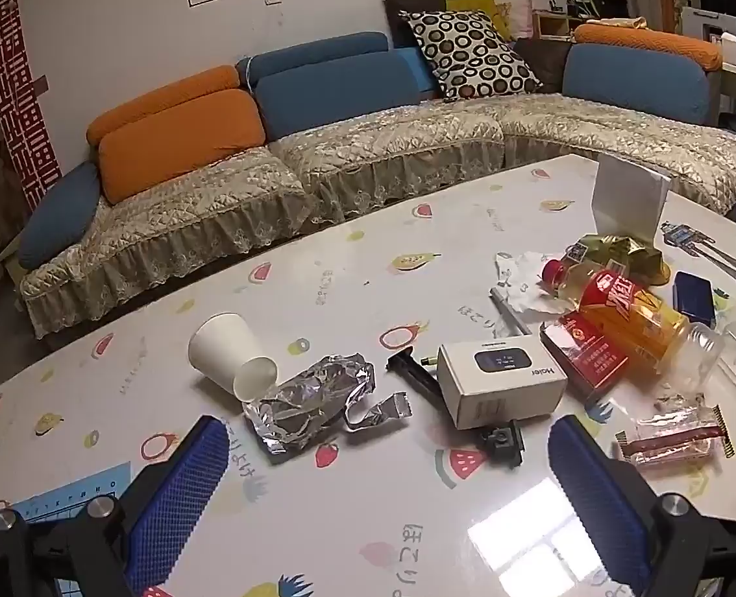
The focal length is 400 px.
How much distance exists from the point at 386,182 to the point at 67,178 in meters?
1.467

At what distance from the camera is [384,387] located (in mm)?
376

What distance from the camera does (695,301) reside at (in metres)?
0.346

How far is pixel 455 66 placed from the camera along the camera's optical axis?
1738 mm

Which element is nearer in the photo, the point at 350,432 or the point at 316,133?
the point at 350,432

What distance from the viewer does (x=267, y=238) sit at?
119.3 cm

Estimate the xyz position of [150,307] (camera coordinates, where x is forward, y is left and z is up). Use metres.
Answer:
(0.591, 0.359, -0.011)

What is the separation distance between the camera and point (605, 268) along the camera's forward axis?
1.249 ft

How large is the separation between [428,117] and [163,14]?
1.483 meters

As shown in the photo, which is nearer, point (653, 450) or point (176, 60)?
point (653, 450)

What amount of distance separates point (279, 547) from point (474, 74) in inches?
79.94

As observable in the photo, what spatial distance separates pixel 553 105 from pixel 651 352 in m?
1.489

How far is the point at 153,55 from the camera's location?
1.534 meters

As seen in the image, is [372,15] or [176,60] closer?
[176,60]

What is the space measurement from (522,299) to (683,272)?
8.90 inches

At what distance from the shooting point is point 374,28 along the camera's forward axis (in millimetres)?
1904

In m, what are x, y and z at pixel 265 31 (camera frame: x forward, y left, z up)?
(1.706, 0.553, 1.396)

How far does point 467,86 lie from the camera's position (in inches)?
67.43

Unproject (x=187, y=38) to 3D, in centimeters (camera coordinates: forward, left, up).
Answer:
(156.6, 93.1, 132.2)

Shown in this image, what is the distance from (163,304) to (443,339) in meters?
0.448

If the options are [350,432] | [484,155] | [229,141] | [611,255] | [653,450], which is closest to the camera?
[653,450]

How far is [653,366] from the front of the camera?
287mm

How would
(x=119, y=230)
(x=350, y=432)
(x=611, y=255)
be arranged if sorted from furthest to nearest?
1. (x=119, y=230)
2. (x=611, y=255)
3. (x=350, y=432)
